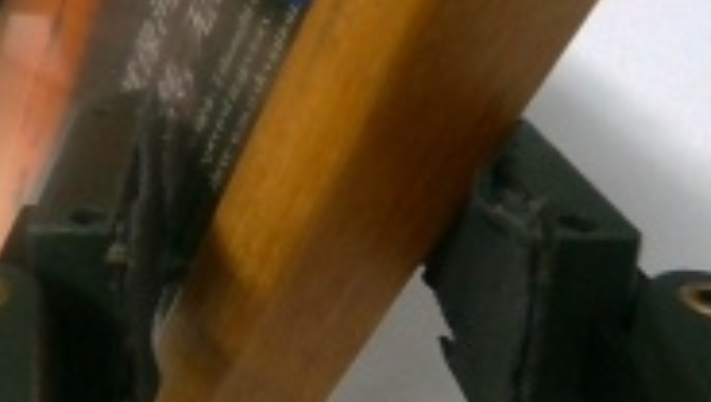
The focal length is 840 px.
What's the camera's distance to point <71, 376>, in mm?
about 75 millimetres
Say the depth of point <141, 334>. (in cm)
about 7.7 centimetres
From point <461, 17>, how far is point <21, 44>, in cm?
about 11.1 centimetres
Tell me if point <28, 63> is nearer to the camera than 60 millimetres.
no
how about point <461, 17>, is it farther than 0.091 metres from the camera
no
